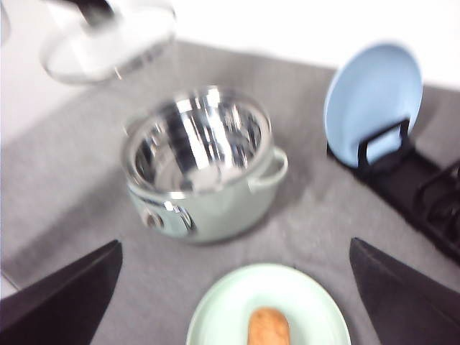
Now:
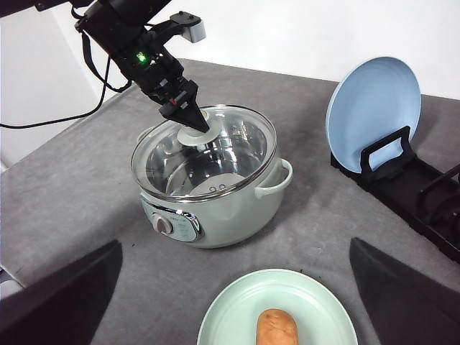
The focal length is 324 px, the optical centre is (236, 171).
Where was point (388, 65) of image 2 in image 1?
[390, 53]
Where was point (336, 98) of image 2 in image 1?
[335, 86]
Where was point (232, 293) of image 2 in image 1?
[223, 290]
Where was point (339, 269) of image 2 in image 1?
[333, 266]
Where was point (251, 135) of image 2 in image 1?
[245, 124]
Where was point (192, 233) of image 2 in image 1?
[183, 228]
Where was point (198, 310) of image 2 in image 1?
[188, 306]
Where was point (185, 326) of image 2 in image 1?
[174, 323]
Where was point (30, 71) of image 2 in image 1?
[16, 50]
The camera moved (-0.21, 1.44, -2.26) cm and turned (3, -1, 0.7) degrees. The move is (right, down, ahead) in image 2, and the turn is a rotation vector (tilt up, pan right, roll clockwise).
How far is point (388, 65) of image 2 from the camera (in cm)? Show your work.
Same point in image 1: (390, 53)
Lens distortion: small
Corrected for the turn = (390, 53) rotated by (-3, 1, -0.7) degrees = (393, 69)
Disparity in x = 393 - 388 = 5 px, too small to triangulate
Depth by eye: about 54.8 cm
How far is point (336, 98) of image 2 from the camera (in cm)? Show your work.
Same point in image 1: (335, 86)
Lens distortion: small
Corrected for the turn = (335, 86) rotated by (-3, 1, -0.7) degrees = (339, 102)
Disparity in y = 102 - 98 = 4 px, too small to triangulate
Depth by eye: about 52.5 cm
